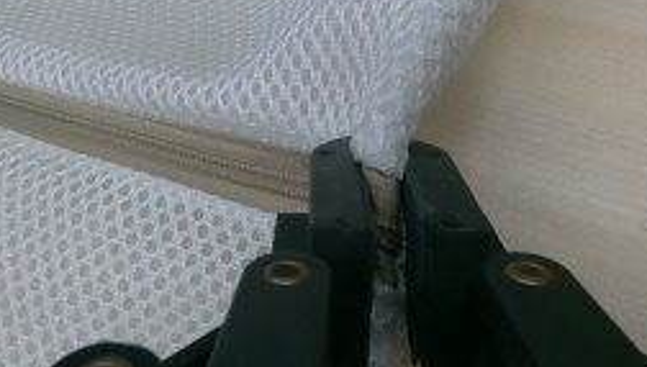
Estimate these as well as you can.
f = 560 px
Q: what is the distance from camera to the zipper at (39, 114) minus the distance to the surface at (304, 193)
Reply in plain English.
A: The zipper at (39, 114) is more remote from the camera than the surface at (304, 193) by 27 millimeters.
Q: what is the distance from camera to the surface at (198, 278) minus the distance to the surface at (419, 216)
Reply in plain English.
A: The surface at (198, 278) is more remote from the camera than the surface at (419, 216) by 33 millimeters.
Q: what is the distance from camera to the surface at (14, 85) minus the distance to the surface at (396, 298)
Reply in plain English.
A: The surface at (14, 85) is more remote from the camera than the surface at (396, 298) by 62 millimeters.
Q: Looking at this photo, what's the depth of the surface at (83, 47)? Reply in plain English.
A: The z-distance from the camera to the surface at (83, 47) is 161 millimeters.
